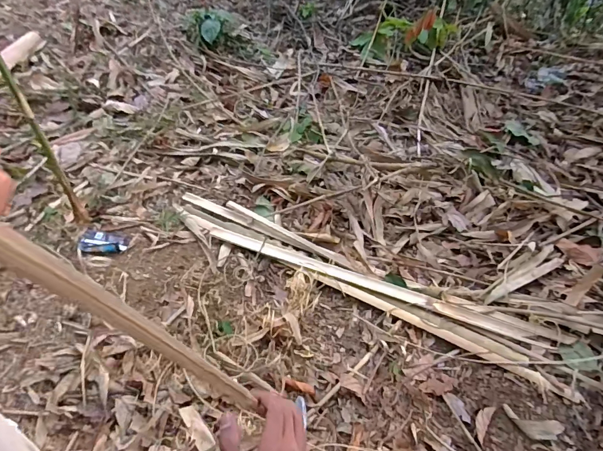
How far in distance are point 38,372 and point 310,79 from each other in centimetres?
121.8

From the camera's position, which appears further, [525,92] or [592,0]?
[592,0]

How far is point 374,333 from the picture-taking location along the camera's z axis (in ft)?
2.65

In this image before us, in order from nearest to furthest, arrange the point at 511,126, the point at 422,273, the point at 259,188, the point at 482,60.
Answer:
the point at 422,273
the point at 259,188
the point at 511,126
the point at 482,60

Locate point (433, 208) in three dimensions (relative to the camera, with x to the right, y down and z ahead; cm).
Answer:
(35.1, -4.7, 107.7)

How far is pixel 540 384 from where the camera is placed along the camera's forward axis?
0.76 meters

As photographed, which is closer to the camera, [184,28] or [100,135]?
[100,135]

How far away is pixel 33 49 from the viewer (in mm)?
1448

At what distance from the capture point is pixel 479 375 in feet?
2.56

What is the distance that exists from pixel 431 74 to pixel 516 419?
1.19 metres

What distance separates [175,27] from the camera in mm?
1712

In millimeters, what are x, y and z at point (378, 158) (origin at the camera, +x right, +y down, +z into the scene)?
(214, -187, 1121)

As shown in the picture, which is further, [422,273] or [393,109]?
[393,109]

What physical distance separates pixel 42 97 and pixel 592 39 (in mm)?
2052

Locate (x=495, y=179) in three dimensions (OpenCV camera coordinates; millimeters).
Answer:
(561, -133, 1165)

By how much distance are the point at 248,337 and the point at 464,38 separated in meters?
1.56

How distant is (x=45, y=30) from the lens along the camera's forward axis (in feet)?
5.35

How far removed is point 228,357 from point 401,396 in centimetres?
32.2

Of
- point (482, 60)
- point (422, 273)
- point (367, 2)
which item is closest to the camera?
point (422, 273)

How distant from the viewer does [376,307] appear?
85.3 cm

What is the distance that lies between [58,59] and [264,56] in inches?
29.23

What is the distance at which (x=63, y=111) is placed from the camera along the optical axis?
1.23 meters

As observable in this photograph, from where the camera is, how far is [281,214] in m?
1.02
